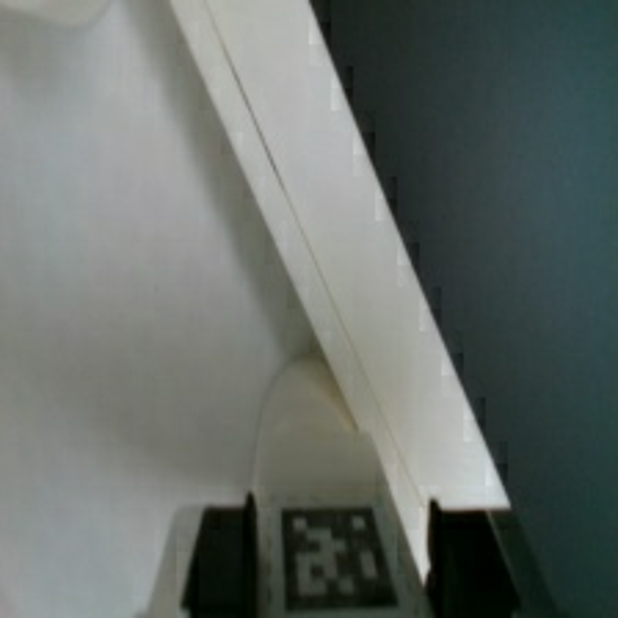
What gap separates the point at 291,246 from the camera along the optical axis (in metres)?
0.115

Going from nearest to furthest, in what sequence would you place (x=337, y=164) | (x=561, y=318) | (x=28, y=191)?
(x=337, y=164)
(x=28, y=191)
(x=561, y=318)

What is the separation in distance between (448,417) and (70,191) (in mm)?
119

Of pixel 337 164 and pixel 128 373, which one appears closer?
pixel 337 164

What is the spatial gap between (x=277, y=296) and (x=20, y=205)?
0.261 ft

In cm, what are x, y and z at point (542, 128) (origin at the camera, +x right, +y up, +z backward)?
(7.5, 3.2, -14.4)

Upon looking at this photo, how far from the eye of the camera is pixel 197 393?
145mm

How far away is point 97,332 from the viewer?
0.141 meters

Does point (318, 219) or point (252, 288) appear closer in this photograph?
point (318, 219)

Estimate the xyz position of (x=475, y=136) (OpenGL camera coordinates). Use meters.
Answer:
(0.053, 0.031, -0.143)

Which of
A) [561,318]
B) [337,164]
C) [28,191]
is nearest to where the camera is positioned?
[337,164]

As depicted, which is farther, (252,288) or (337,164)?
(252,288)

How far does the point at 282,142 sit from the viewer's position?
0.363 ft

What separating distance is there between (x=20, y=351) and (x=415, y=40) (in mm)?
137

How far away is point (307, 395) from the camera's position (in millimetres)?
124

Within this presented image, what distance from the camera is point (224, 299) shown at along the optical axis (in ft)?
0.463

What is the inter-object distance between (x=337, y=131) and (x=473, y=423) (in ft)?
0.201

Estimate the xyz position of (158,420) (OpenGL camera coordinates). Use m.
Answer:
(-0.052, -0.022, -0.146)

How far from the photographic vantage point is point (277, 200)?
0.113 m

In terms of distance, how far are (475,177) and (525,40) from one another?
0.028 meters

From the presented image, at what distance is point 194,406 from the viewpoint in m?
0.145

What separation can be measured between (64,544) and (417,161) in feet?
0.459

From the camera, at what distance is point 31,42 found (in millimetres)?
127
